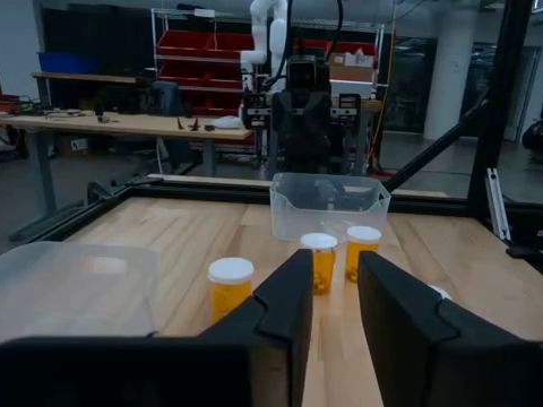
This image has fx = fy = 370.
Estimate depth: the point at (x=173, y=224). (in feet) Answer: 2.1 feet
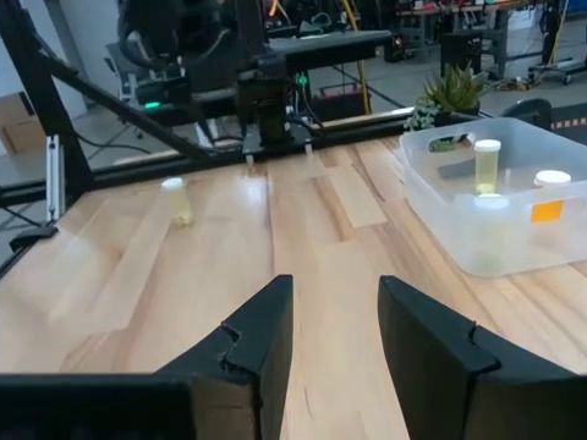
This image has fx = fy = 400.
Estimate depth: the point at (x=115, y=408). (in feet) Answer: 0.1 feet
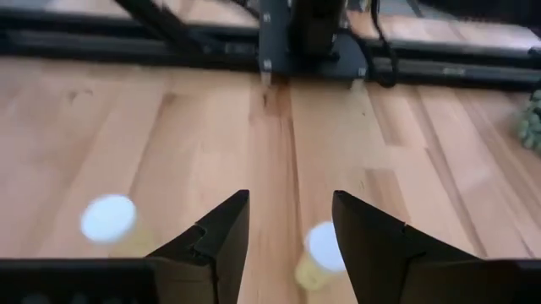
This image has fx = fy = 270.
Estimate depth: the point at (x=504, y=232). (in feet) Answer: 0.8 feet
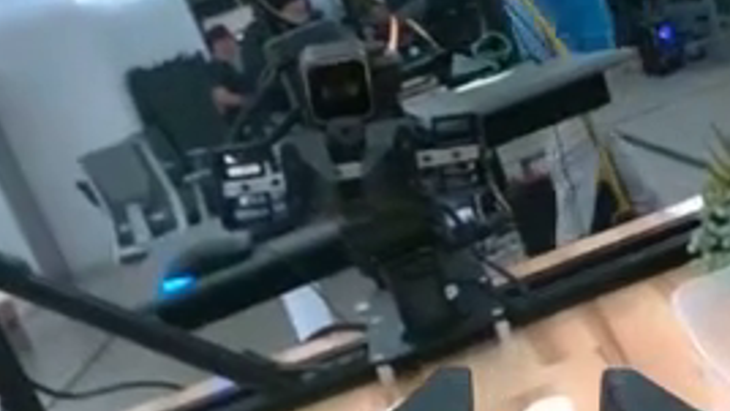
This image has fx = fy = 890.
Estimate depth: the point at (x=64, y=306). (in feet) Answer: 2.5 feet
